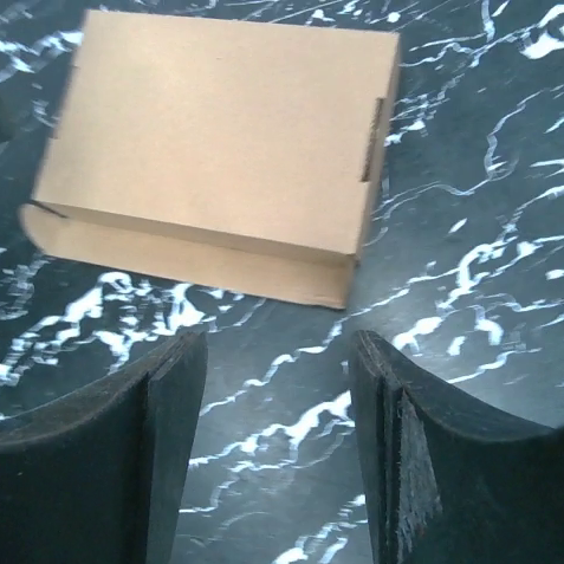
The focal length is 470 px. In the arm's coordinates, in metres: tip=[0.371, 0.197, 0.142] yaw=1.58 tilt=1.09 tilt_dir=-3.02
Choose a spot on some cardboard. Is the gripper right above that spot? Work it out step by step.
Cardboard: at (213, 159)
Spot straight below the gripper: (327, 359)
Offset right in the image ~ -0.059 m
Offset up in the image ~ 0.113 m
Image right, in the arm's axes = (cos(yaw), sin(yaw)) = (cos(1.58), sin(1.58)) = (-0.009, 1.000)
Image up, in the arm's axes = (-sin(yaw), cos(yaw)) = (-1.000, -0.009)
Move = offset right * image right + offset up * image up = -0.059 * (-0.009, 1.000) + 0.113 * (-1.000, -0.009) = (-0.112, -0.060) m
Goal = tip + move = (0.371, 0.197) + (-0.112, -0.060) = (0.259, 0.137) m
Length of the move = sqrt((-0.112)**2 + (-0.060)**2) = 0.127 m
Lined up (within 0.02 m)? 0.127 >= 0.02, so no
